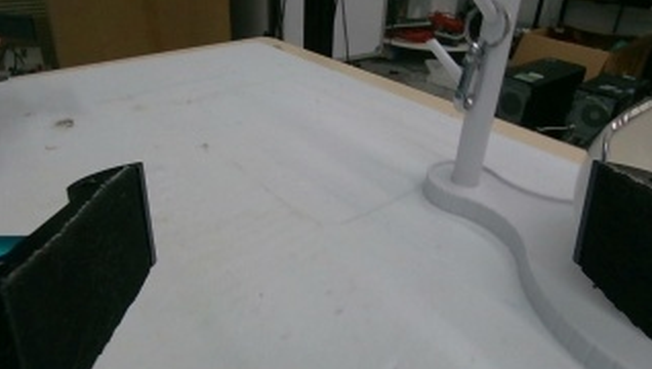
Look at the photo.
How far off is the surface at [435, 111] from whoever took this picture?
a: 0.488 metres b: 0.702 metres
a
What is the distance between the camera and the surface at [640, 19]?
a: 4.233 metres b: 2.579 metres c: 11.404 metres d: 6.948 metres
b
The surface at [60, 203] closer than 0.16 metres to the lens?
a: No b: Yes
a
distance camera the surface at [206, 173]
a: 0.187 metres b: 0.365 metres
b
